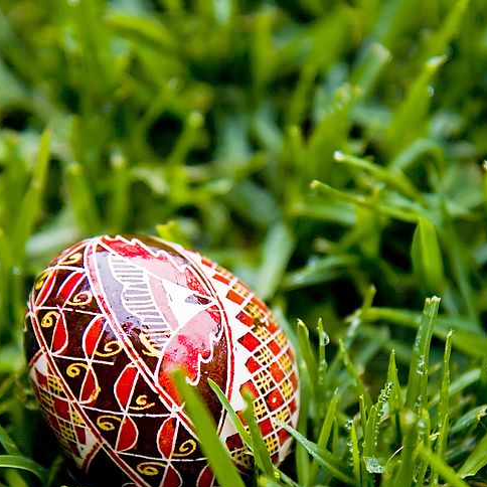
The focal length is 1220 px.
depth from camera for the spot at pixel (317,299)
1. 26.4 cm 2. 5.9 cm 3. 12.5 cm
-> 1. 26.4 cm
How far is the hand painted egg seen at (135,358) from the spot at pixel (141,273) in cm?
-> 1.6 cm
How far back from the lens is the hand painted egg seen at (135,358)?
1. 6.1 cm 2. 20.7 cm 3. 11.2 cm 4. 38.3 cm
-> 2. 20.7 cm
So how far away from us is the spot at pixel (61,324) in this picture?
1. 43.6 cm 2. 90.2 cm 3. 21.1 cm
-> 3. 21.1 cm
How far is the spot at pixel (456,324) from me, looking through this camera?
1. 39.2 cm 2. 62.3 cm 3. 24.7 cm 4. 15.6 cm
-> 3. 24.7 cm
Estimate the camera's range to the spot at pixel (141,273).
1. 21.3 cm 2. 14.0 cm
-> 1. 21.3 cm
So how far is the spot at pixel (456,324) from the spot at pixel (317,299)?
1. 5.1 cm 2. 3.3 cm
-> 2. 3.3 cm
